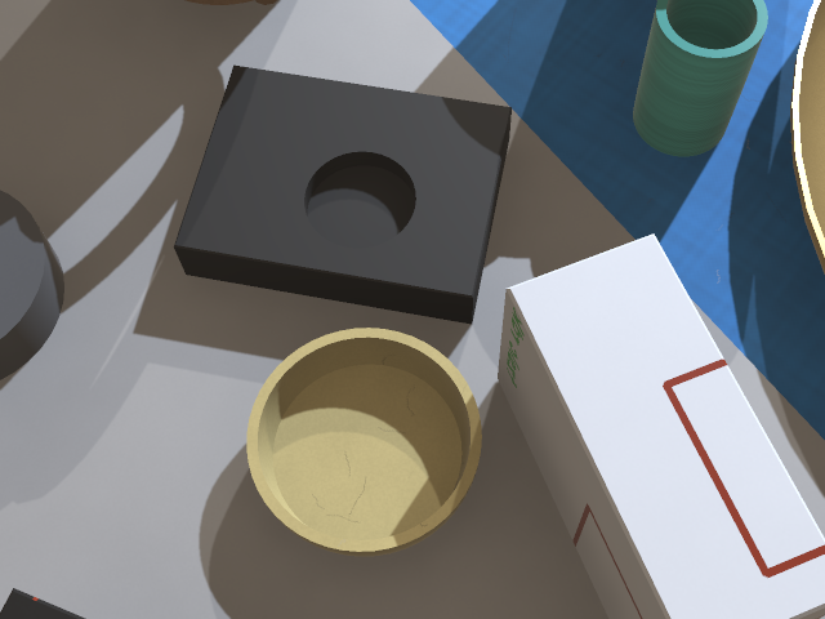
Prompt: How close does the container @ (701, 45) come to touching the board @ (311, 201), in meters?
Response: 0.040 m.

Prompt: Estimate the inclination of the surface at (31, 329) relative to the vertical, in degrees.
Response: 0°.

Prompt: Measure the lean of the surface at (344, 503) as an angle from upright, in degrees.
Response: 90°.

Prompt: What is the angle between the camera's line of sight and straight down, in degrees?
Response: 26°.

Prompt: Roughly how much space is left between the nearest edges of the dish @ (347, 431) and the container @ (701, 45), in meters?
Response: 0.103 m.

